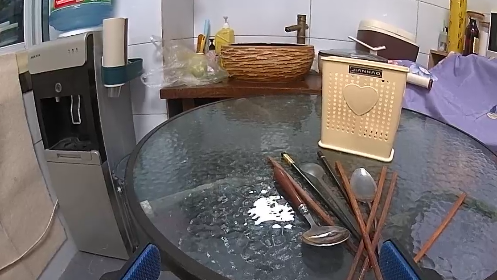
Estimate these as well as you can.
### Of right or left, which half of the picture contains the cream perforated utensil holder at (363, 93)?
right

### Would you need to subtract from the cream perforated utensil holder at (363, 93)'s x-coordinate to reach the centre's x?
yes

